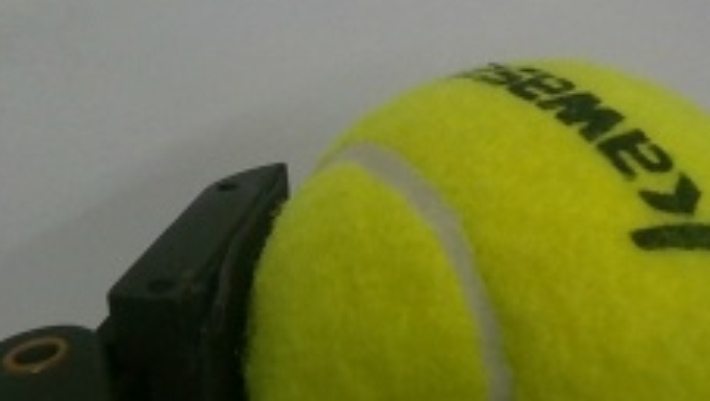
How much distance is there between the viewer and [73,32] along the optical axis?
0.132 meters

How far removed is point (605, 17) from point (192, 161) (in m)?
0.096

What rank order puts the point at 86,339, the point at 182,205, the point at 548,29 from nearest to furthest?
the point at 86,339 < the point at 182,205 < the point at 548,29

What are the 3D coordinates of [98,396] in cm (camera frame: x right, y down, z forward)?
(-2.3, 1.8, 6.5)

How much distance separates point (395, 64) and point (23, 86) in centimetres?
6.7

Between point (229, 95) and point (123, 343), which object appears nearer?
point (123, 343)

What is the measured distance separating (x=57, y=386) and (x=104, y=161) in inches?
2.41

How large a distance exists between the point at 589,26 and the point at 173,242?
0.107m

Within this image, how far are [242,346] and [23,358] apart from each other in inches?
0.87

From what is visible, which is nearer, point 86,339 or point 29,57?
point 86,339

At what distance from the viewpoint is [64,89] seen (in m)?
0.126

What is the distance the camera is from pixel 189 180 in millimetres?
121

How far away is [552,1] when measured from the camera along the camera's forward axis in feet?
0.487

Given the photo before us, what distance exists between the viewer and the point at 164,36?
133 millimetres

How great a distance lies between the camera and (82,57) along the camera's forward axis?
0.425ft

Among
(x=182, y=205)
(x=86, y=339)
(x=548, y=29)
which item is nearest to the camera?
(x=86, y=339)

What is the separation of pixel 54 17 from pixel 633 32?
0.391ft

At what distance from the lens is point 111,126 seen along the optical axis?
0.124m

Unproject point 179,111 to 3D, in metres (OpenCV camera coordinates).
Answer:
(-0.031, -0.016, 0.127)

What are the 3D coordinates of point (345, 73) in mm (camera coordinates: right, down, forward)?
(-1, -25, 134)

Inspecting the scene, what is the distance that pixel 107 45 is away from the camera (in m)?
0.131

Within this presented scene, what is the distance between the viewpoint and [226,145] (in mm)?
125
